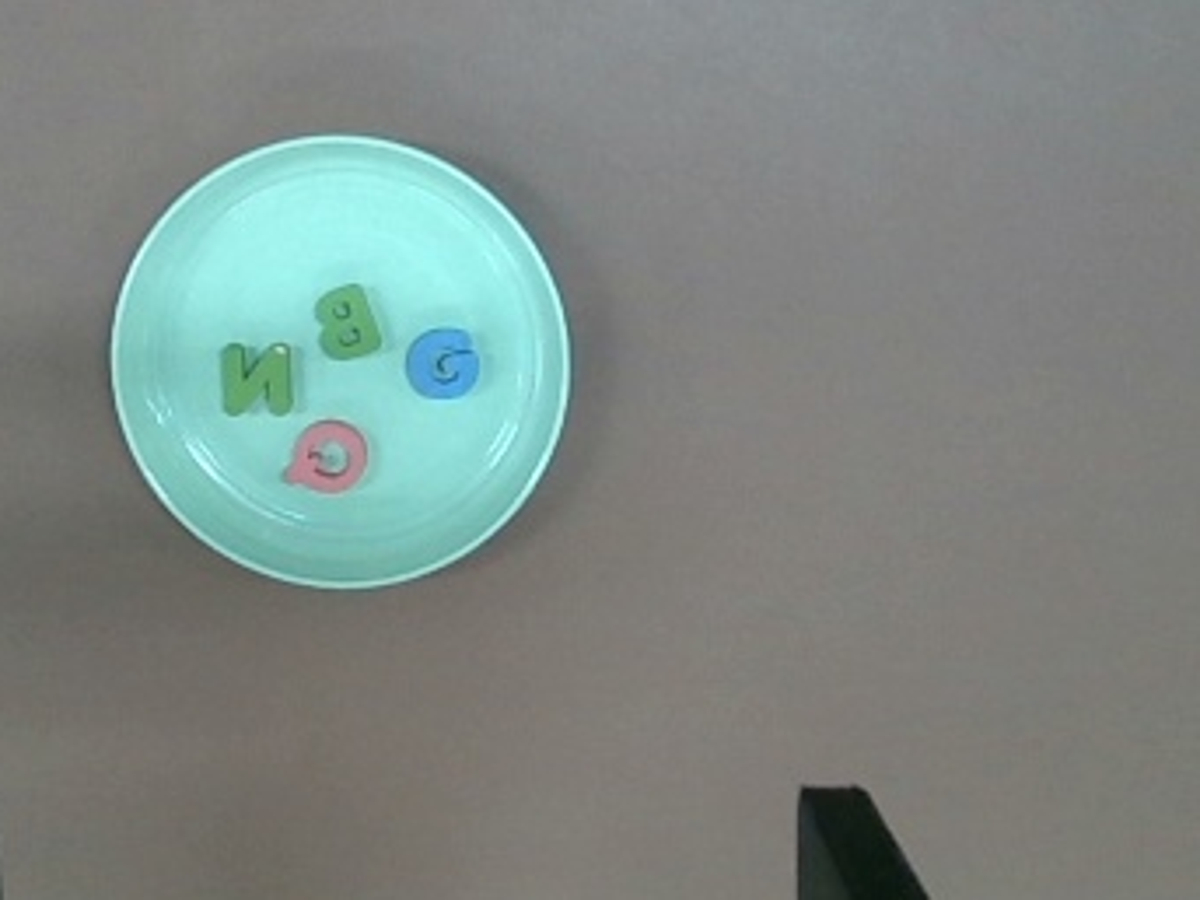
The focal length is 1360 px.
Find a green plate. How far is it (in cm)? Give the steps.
Location: (344, 351)
Endpoints: (113, 362), (568, 362)
Span in pixels = 568 - 113 = 455 px
Actual span ≈ 19.7 cm
Distance = focal length × actual span / span in pixels = 1360 × 19.7 / 455 = 58.9 cm
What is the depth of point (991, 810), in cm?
63.0
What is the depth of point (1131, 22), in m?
0.581
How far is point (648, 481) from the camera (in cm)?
61.4
